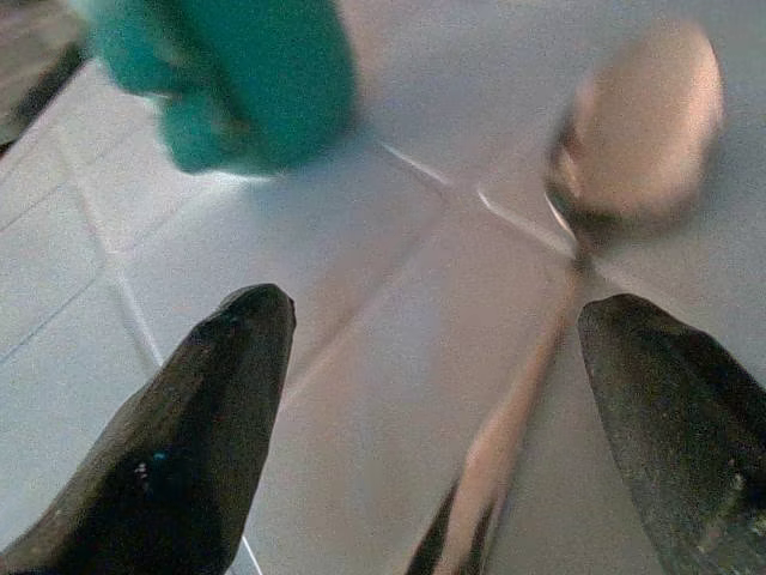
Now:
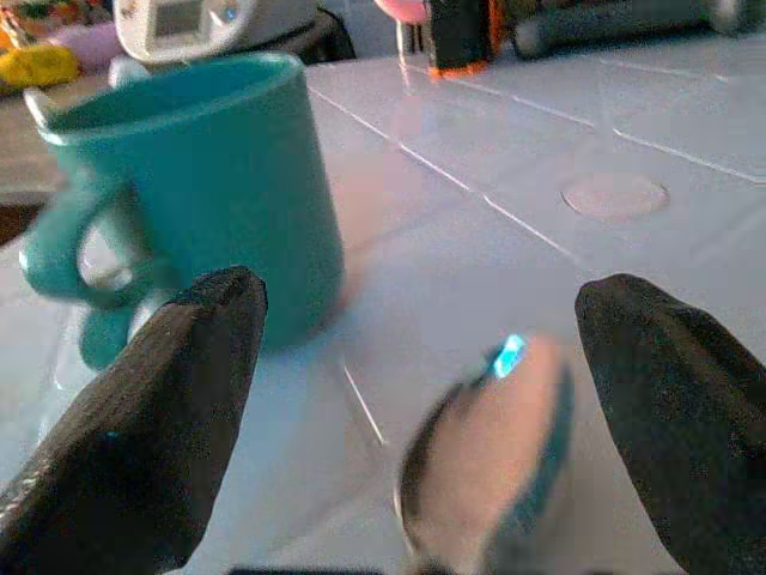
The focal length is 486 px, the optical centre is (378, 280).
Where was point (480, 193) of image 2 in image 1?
out of view
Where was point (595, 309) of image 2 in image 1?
on the gripper
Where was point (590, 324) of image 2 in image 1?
on the gripper
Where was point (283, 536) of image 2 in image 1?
[378, 273]
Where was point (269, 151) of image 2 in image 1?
out of view
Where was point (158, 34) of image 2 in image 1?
out of view
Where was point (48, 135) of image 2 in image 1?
out of view
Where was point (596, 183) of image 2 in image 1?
out of view
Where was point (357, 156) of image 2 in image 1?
out of view
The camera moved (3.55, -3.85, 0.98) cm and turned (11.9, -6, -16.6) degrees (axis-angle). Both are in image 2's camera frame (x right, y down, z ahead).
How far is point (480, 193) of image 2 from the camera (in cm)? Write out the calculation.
Same point in image 1: out of view, so can't triangulate
Depth by eye ~ 26.0 cm
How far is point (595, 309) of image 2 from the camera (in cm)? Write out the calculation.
Same point in image 1: it moves with the camera, so can't triangulate
Depth by eye ~ 9.5 cm
